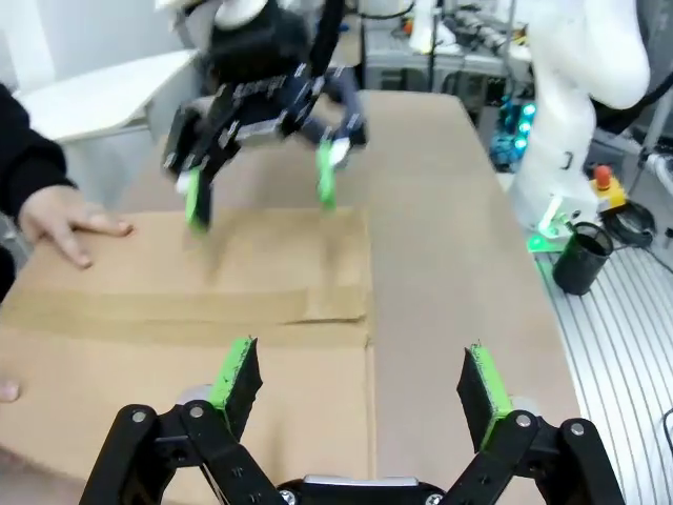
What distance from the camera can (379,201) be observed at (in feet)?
1.67

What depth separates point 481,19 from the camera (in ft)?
5.83

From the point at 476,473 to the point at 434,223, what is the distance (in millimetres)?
422

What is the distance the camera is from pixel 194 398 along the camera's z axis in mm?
103

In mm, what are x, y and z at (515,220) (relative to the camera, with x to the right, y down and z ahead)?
(245, -52, 482)

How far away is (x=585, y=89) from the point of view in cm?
45.0

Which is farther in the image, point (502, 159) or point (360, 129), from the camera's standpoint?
point (502, 159)

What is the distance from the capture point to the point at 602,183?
643 mm

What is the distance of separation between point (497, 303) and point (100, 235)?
0.42 meters

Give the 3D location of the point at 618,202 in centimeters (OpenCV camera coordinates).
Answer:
(59.2, -11.7, 63.9)

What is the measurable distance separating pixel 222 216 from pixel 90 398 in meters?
0.19

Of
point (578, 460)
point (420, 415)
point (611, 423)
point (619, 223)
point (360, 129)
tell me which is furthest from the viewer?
point (619, 223)

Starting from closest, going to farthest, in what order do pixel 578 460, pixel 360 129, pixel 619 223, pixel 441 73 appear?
pixel 578 460 < pixel 360 129 < pixel 619 223 < pixel 441 73

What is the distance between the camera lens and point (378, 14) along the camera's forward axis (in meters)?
1.95

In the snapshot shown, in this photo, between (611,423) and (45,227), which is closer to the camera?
(45,227)

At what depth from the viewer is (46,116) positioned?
88.3cm

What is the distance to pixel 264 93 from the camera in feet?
0.85

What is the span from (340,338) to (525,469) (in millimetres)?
166

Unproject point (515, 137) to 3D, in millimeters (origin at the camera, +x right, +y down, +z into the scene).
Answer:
(1012, -681, 1918)

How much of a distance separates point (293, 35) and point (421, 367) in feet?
1.01

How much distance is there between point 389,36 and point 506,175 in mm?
1169

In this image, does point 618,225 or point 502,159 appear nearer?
point 618,225

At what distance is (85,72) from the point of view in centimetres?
135.7
